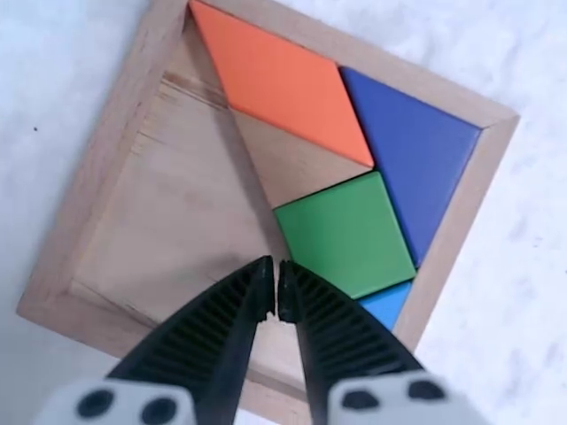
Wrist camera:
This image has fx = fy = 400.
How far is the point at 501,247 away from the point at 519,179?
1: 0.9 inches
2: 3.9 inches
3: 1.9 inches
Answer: 1: 0.9 inches
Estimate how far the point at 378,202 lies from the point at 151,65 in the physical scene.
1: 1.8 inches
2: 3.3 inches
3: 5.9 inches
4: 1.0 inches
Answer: 2: 3.3 inches
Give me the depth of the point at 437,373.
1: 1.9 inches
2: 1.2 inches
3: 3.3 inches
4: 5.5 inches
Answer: 4: 5.5 inches
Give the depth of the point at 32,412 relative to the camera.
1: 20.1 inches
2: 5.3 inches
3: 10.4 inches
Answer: 2: 5.3 inches
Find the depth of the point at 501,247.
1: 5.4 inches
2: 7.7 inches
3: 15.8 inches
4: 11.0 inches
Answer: 1: 5.4 inches
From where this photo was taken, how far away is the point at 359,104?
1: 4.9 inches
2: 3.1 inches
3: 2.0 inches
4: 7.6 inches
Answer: 1: 4.9 inches
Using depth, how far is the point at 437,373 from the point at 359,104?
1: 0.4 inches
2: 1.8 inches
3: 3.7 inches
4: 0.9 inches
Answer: 3: 3.7 inches
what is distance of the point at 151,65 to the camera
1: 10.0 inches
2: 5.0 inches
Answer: 2: 5.0 inches
